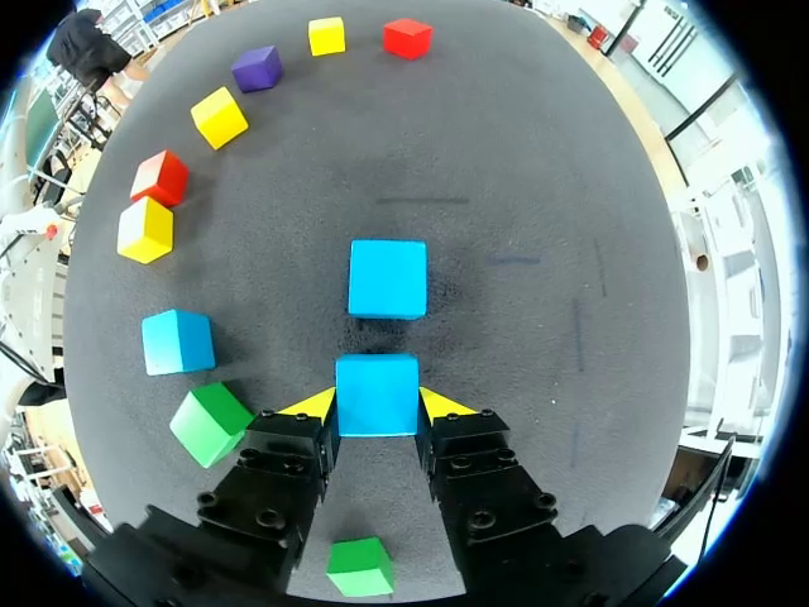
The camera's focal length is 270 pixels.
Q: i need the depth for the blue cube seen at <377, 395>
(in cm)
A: It's roughly 9.0 centimetres from the lens.
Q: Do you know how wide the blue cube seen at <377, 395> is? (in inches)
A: 1.2 inches, roughly.
